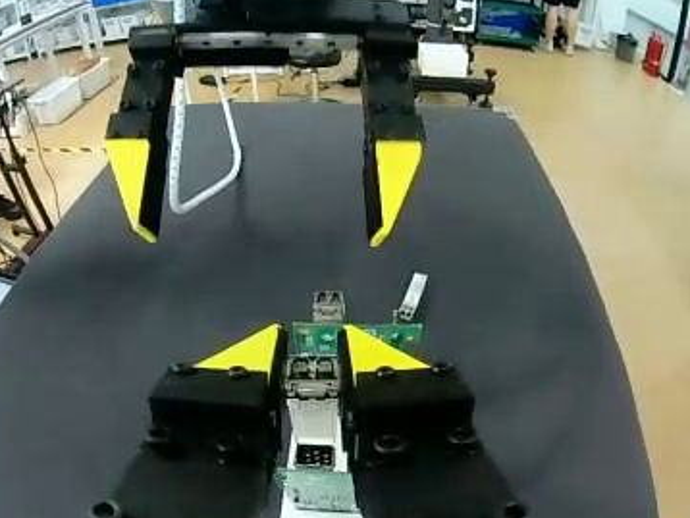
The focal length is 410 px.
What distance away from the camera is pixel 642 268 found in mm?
1356

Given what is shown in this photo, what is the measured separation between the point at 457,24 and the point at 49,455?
10.255 feet

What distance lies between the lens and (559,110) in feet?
7.478

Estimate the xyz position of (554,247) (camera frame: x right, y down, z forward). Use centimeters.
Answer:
(24.2, -0.5, 43.1)

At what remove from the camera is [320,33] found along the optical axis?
0.165 metres

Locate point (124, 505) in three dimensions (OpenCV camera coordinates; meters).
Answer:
(-0.036, 0.045, 0.053)

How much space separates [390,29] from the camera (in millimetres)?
159

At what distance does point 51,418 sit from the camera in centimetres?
28.1

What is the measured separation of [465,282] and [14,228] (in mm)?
2070

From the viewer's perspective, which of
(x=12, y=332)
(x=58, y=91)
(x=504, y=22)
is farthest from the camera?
(x=504, y=22)

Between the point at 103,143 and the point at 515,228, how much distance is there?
2.405 metres

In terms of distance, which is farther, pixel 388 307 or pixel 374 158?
pixel 388 307

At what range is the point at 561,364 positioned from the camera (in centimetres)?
33.0

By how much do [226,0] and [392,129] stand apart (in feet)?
0.333

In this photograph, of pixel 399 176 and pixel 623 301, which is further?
pixel 623 301

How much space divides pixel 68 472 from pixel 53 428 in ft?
0.158

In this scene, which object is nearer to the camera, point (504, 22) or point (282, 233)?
point (282, 233)

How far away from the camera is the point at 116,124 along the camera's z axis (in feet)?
0.453

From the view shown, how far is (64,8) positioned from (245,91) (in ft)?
6.150

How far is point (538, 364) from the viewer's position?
334mm

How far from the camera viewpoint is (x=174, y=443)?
2.86 inches

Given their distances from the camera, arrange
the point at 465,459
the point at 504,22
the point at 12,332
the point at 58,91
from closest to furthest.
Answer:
1. the point at 465,459
2. the point at 12,332
3. the point at 58,91
4. the point at 504,22

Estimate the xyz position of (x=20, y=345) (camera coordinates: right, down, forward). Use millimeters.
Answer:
(-341, 113, 329)
